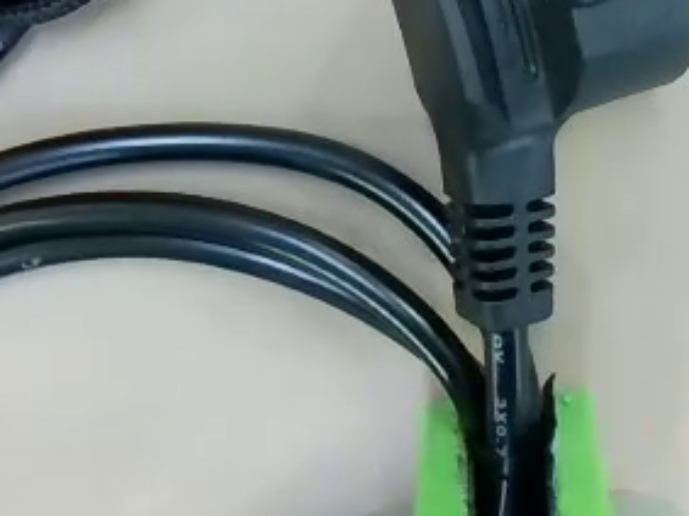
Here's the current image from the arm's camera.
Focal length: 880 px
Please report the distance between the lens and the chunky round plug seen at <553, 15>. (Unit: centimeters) The depth is 10.9 centimetres.
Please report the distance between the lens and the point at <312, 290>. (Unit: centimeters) The depth is 15.5 centimetres.
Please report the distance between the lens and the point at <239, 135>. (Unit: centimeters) The depth is 14.7 centimetres.
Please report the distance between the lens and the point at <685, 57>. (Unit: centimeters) The depth is 11.5 centimetres.
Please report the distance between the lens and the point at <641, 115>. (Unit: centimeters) The depth is 14.7 centimetres.
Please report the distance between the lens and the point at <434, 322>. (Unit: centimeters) The depth is 15.5 centimetres.
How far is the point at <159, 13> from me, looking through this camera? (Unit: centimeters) About 14.3 centimetres from the camera.
